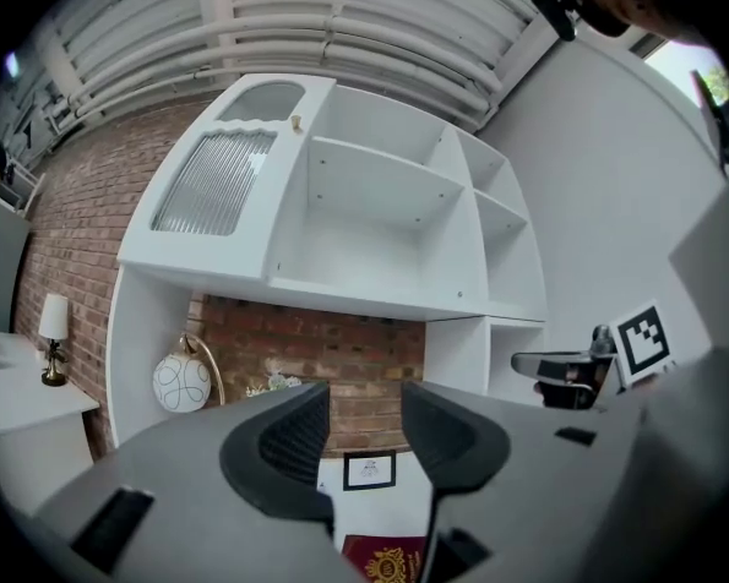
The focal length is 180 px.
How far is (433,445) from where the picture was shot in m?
0.083

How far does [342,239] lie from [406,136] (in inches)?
17.87

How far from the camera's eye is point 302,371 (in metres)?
0.508

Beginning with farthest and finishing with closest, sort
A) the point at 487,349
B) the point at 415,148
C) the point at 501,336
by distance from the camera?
the point at 415,148 → the point at 501,336 → the point at 487,349

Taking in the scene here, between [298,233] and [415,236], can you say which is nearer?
[298,233]

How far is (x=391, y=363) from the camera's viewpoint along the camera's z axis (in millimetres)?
579

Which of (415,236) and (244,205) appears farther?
(415,236)

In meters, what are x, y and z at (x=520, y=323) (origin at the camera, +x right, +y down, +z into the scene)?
(0.372, 0.078, 0.364)

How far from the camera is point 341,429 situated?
1.630 feet

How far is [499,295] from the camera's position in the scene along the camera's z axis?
0.568m

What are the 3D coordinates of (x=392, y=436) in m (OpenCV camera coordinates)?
(0.095, 0.490, 0.527)

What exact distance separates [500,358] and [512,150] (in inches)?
48.39

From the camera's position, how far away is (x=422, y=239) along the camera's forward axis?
600 mm

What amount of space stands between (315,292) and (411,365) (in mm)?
474

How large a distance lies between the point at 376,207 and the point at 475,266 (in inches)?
12.99

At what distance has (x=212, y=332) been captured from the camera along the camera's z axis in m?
0.461

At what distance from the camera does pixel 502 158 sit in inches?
21.20

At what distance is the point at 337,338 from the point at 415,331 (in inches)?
10.62

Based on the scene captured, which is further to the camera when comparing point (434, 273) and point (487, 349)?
point (434, 273)

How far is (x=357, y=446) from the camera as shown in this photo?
49.4cm

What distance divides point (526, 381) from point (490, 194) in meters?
0.703

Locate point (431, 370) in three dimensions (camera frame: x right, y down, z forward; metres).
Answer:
(0.189, 0.222, 0.480)

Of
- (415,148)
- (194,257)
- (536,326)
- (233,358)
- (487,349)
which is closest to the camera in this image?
(194,257)
